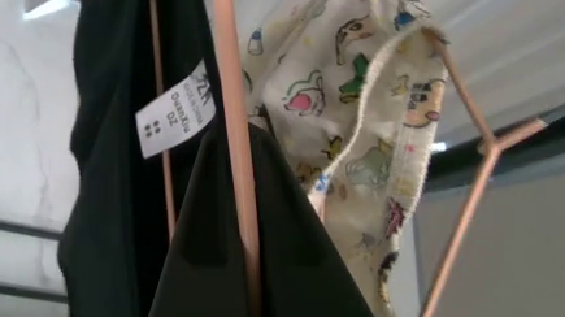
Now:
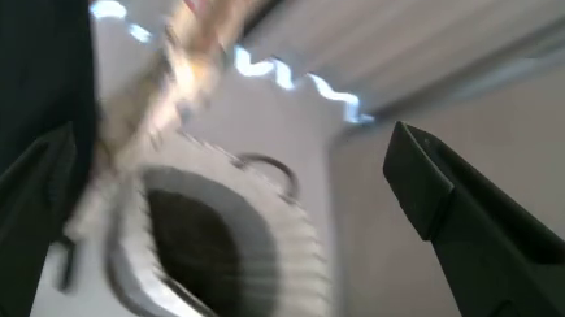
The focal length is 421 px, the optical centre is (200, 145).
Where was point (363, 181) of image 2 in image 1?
[459, 244]
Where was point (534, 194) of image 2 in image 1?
out of view
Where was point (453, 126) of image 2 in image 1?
out of view
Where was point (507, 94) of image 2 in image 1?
out of view
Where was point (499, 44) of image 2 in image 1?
out of view
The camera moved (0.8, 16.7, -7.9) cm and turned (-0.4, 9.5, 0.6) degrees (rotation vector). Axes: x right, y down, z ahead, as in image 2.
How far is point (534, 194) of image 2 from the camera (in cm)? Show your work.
Same point in image 1: out of view, so can't triangulate
Depth ≈ 103.6 cm
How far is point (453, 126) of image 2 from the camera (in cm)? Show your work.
Same point in image 1: out of view, so can't triangulate
Depth ≈ 126.6 cm
